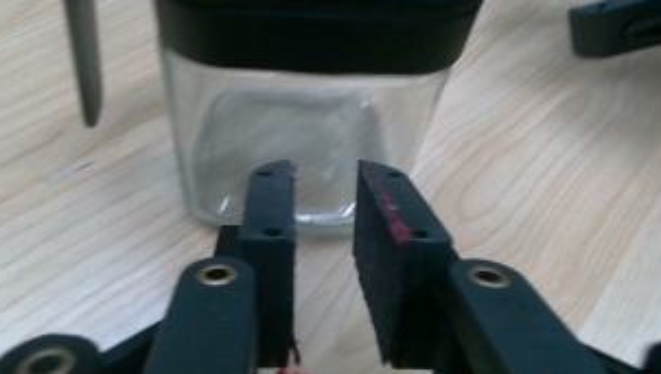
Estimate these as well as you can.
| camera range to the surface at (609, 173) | 8 inches. |
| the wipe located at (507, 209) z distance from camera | No wipe in this image. |
